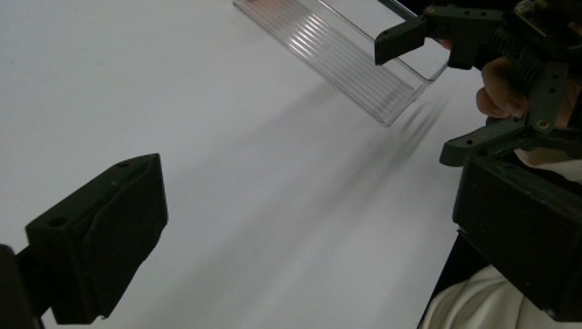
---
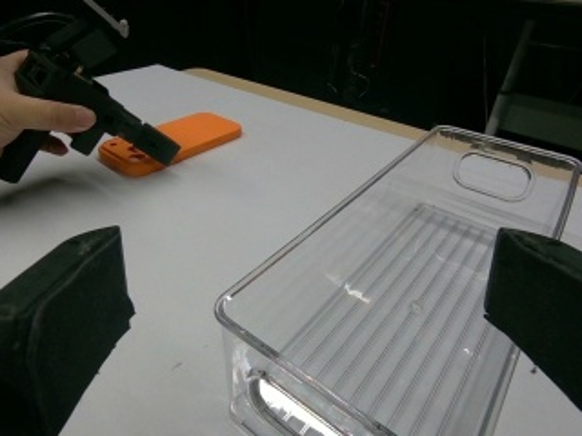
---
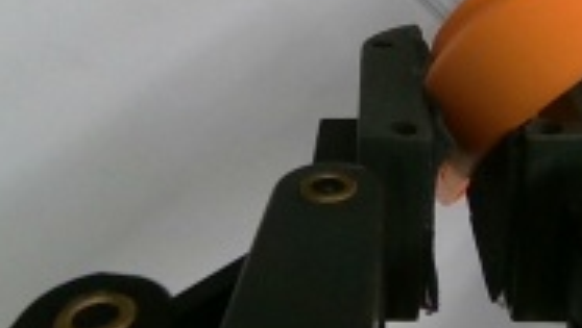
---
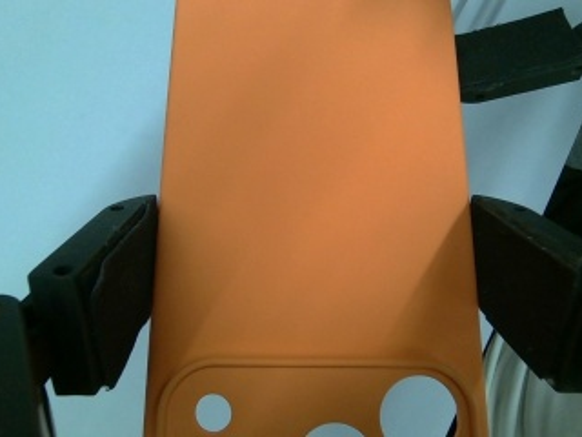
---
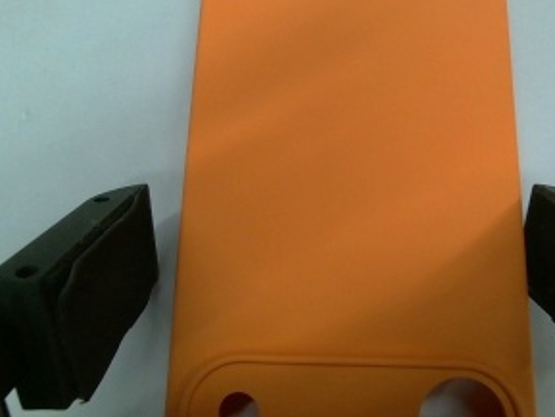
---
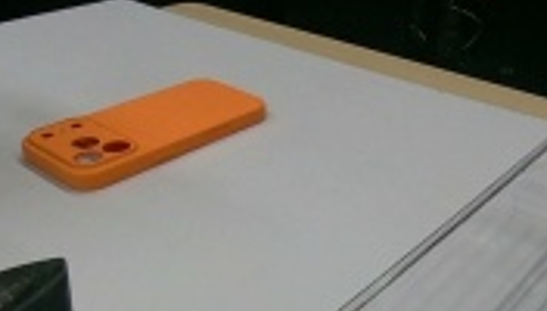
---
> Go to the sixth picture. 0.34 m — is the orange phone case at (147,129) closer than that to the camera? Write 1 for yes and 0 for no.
0
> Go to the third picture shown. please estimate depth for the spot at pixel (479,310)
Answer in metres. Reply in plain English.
In camera coordinates, the spot at pixel (479,310) has a depth of 0.273 m.
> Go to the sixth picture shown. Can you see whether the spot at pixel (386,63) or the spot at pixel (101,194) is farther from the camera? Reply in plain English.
Of the spot at pixel (386,63) and the spot at pixel (101,194), the one sitting further away is the spot at pixel (386,63).
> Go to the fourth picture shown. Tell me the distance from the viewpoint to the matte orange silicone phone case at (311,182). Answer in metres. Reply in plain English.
The distance from the camera to the matte orange silicone phone case at (311,182) comes out to 0.092 m.
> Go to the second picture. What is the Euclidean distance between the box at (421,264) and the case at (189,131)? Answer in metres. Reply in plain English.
From the box at (421,264) to the case at (189,131) it is 0.287 m.
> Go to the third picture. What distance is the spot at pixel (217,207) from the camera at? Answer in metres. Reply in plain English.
The camera is separated from the spot at pixel (217,207) by 0.257 m.
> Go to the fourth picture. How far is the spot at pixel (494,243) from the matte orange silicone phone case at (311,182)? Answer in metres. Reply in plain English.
As the crow flies, the spot at pixel (494,243) to the matte orange silicone phone case at (311,182) is 0.042 m.
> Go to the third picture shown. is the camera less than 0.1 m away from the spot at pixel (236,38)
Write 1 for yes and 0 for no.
0
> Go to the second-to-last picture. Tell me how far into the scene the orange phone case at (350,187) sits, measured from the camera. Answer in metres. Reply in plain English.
Relative to the camera, the orange phone case at (350,187) sits at a depth of 0.084 m.
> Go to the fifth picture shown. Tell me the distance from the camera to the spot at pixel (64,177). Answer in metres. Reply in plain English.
The spot at pixel (64,177) has a depth from the camera of 0.108 m.
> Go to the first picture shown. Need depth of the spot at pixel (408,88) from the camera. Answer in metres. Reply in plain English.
In camera coordinates, the spot at pixel (408,88) has a depth of 0.388 m.
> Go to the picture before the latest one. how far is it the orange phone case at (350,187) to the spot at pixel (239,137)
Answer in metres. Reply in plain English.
Between the orange phone case at (350,187) and the spot at pixel (239,137), the distance is 0.026 m.
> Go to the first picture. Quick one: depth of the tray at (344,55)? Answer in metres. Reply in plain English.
From the lens, the tray at (344,55) is about 0.385 m away.
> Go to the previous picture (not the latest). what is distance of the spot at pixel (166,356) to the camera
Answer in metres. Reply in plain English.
The distance from the camera to the spot at pixel (166,356) is 0.099 m.
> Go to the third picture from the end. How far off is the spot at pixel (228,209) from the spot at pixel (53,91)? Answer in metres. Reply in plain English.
Measured in 3D, the distance from the spot at pixel (53,91) to the spot at pixel (228,209) is 0.198 m.
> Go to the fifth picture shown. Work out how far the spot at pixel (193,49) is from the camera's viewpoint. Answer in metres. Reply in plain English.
The camera is separated from the spot at pixel (193,49) by 0.112 m.
